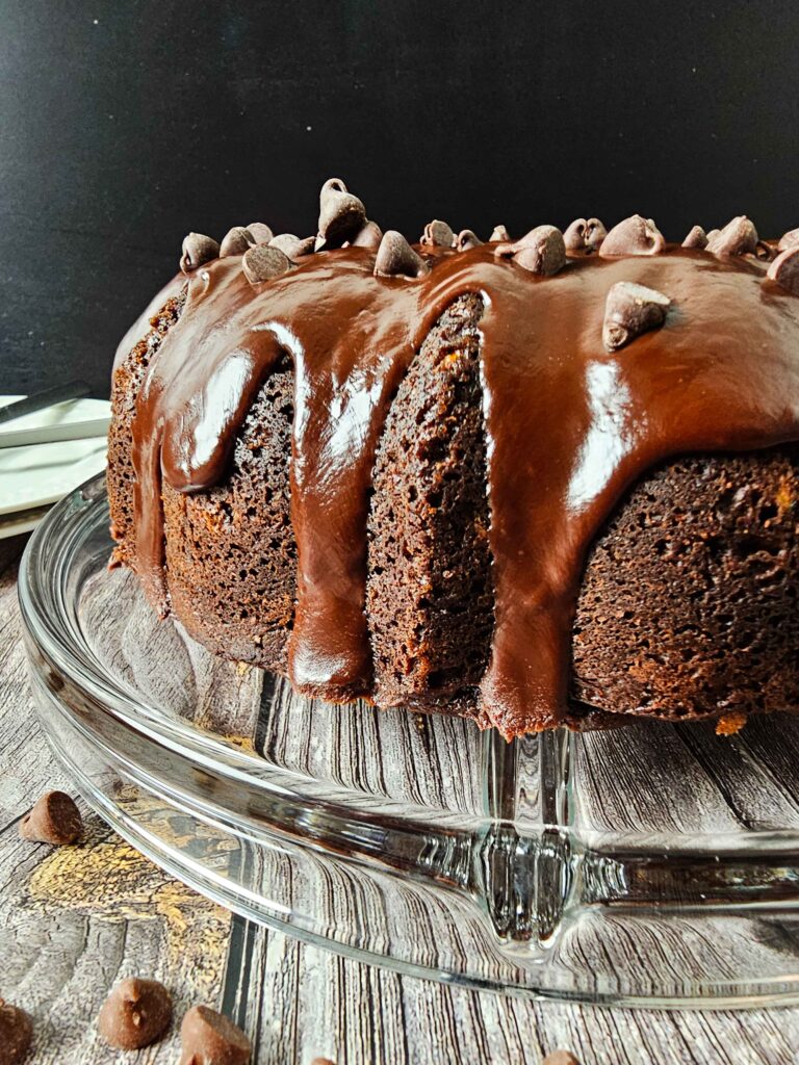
estimated width of the chocolate chip at <134, 1014>:
0.9 cm
camera range to the chocolate chip at <134, 1014>:
20.8 cm
